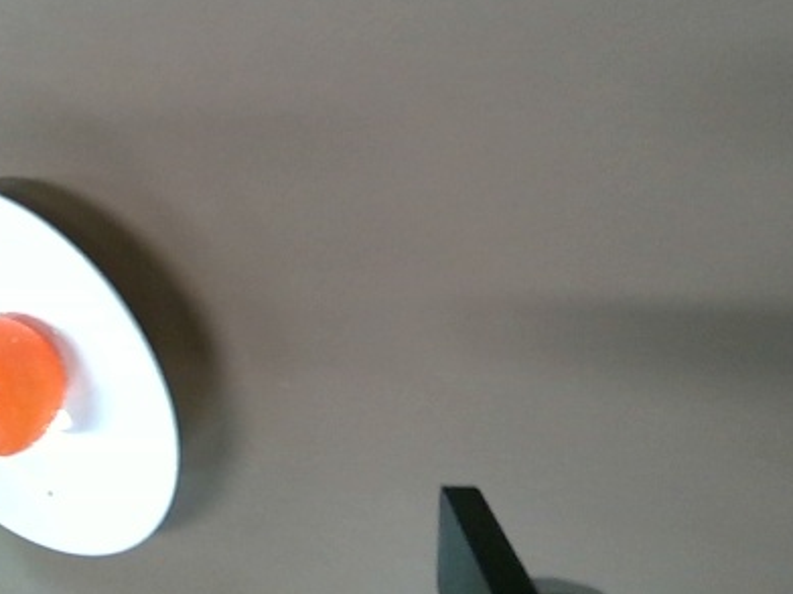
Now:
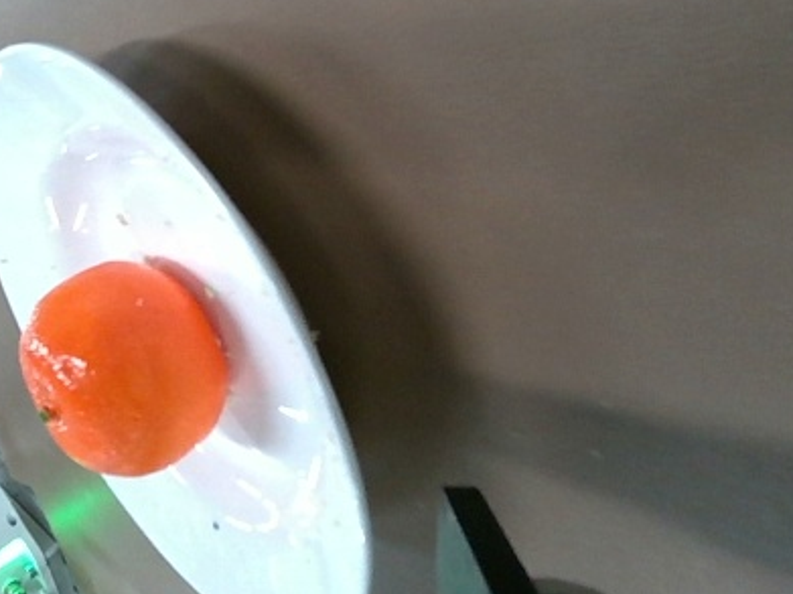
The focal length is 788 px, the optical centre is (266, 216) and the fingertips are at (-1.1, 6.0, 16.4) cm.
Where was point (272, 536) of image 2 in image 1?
[99, 483]
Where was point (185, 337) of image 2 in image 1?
[44, 361]
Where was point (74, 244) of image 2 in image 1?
out of view
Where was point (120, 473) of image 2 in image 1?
[0, 453]
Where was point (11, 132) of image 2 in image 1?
out of view
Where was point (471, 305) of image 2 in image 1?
[225, 321]
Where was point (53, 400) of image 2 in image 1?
out of view
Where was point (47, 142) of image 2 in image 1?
out of view
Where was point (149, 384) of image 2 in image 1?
[25, 391]
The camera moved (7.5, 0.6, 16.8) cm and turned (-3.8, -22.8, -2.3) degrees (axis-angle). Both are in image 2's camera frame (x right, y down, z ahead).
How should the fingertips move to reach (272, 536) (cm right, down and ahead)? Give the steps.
Same point in image 1: (99, 483)
Lens distortion: small
Without the rotation = (99, 483) rotated by (3.8, 22.8, 2.3) degrees = (408, 423)
Disparity in x = 408 − 272 = 136 px
Pixels from centre = 408 − 266 = 142 px
Depth = (focal length × move right − pixels from centre × move ahead) ÷ disparity = (788 × 7.5 − 142 × 16.8) ÷ 136 = (5910 − 2385.6) ÷ 136 = 3524.4 ÷ 136 = 25.9 cm
Right of the camera = (x − centre x) × depth ÷ focal length = (272 − 266) × 25.9 ÷ 788 = 0.2 cm
Down from the camera = (y − centre y) × depth ÷ focal length = (536 − 216) × 25.9 ÷ 788 = 10.5 cm
Offset = (right, down, depth) − fingertips = (0.2, 10.5, 25.9) − (-1.1, 6.0, 16.4) = (1.3, 4.5, 9.5) cm
Between the fingers? no
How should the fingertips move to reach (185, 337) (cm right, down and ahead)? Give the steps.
Same point in image 1: (44, 361)
Lens distortion: small
Without the rotation = (44, 361) rotated by (3.8, 22.8, 2.3) degrees = (360, 301)
Disparity in x = 360 − 185 = 175 px
Pixels from centre = 360 − 266 = 94 px
Depth = (focal length × move right − pixels from centre × move ahead) ÷ disparity = (788 × 7.5 − 94 × 16.8) ÷ 175 = (5910 − 1579.2) ÷ 175 = 4330.8 ÷ 175 = 24.7 cm
Right of the camera = (x − centre x) × depth ÷ focal length = (185 − 266) × 24.7 ÷ 788 = -2.5 cm
Down from the camera = (y − centre y) × depth ÷ focal length = (337 − 216) × 24.7 ÷ 788 = 3.8 cm
Offset = (right, down, depth) − fingertips = (-2.5, 3.8, 24.7) − (-1.1, 6.0, 16.4) = (-1.4, -2.2, 8.3) cm
Between the fingers? no
